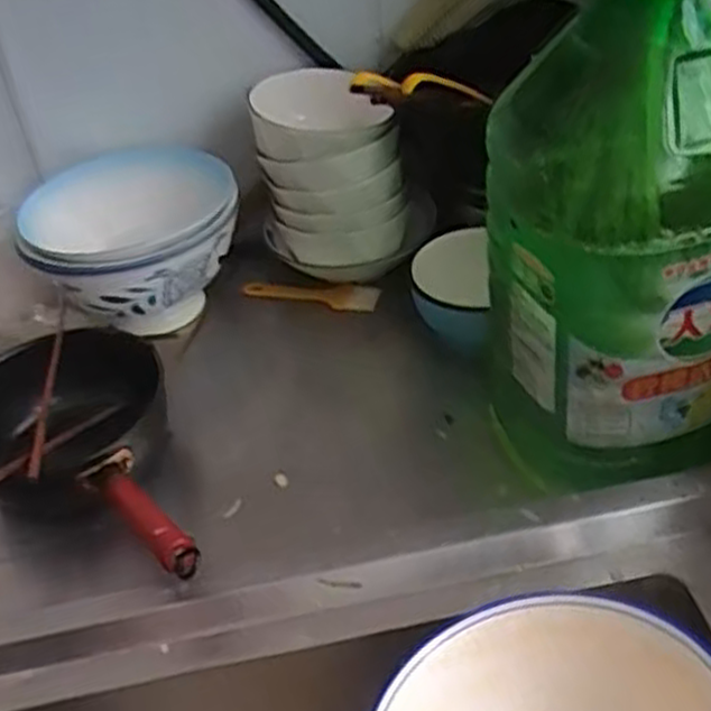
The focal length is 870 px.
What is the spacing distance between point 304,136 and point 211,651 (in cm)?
51.1

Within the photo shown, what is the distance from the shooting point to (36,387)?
2.657ft

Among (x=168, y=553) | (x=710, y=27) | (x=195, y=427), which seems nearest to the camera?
(x=710, y=27)

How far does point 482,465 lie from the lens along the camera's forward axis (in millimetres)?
809

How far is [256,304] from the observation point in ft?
3.31

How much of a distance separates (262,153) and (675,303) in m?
0.49

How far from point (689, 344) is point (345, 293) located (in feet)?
1.54

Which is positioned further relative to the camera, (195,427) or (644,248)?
(195,427)

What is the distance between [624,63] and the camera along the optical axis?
1.790 feet

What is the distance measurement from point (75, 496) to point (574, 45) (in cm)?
52.7

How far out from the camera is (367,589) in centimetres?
61.7

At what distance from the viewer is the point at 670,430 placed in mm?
641

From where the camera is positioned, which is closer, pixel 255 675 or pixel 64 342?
pixel 255 675

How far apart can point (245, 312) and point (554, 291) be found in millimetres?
497

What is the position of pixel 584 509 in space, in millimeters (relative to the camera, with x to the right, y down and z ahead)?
(169, 114, 639)

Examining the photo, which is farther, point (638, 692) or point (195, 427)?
point (195, 427)

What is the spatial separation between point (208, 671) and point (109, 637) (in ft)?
0.24

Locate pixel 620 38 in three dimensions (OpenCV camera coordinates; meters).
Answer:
(0.165, -0.197, 0.540)

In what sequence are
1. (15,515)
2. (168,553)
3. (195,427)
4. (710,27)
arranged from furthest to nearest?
(195,427)
(15,515)
(168,553)
(710,27)

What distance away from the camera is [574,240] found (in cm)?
54.4

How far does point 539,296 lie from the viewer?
0.60 metres

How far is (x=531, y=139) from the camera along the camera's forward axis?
0.63 m

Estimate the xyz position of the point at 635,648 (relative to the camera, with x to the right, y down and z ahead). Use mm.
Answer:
(172, 180, 531)
